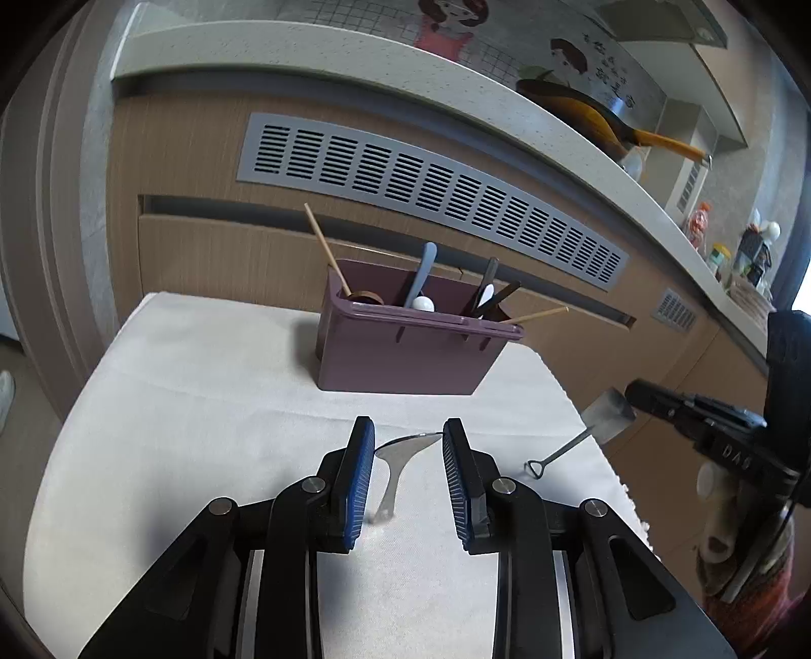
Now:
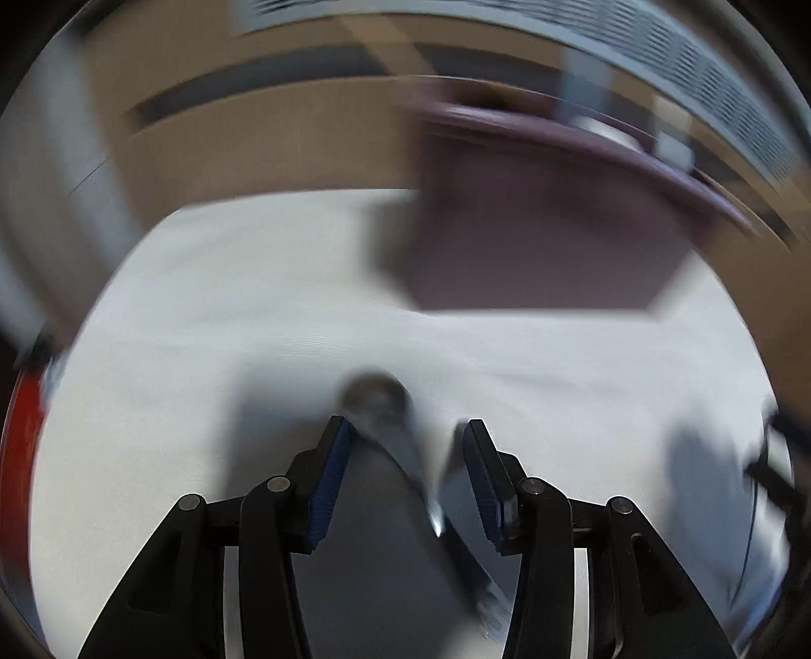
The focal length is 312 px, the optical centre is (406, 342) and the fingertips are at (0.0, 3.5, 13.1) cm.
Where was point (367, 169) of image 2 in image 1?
[293, 296]
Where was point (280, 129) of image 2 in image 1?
[243, 256]
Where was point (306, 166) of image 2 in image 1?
[254, 285]
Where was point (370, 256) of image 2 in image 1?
[294, 356]
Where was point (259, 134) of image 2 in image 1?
[229, 255]
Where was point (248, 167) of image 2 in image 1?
[215, 275]
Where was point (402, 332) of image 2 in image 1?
[312, 401]
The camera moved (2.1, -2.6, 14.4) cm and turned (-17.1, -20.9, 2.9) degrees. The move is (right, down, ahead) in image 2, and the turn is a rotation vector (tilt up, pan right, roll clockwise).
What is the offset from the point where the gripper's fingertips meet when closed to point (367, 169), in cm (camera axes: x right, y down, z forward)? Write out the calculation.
Match in image 1: (293, 296)
Lens distortion: too large to triangulate
Estimated depth ≈ 23.1 cm
Right of the camera ≈ -3.3 cm
Down from the camera ≈ -14.5 cm
From the fingertips = (right, down, depth) - fingertips = (-3.3, -14.5, 23.1) - (0.0, 3.5, 13.1) = (-3.3, -18.0, 10.0) cm
Between the fingers? no
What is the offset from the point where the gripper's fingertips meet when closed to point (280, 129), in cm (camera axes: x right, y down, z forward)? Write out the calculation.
Match in image 1: (243, 256)
Lens distortion: noticeable, but triangulation still works here
Corrected for the turn = (243, 256) rotated by (17.1, 20.9, -2.9) degrees = (352, 167)
Shift in x = 352 - 280 = 72 px
Pixels from centre = 352 - 406 = -54 px
Depth = (focal length × move right - pixels from centre × move ahead) / shift = (312 × 2.1 - (-54) × 14.4) / 72 = (655.2 - (-777.6)) / 72 = 1432.8 / 72 = 19.9 cm
Right of the camera ≈ -10.5 cm
Down from the camera ≈ -17.7 cm
From the fingertips = (right, down, depth) - fingertips = (-10.5, -17.7, 19.9) - (0.0, 3.5, 13.1) = (-10.5, -21.2, 6.8) cm
Between the fingers? no
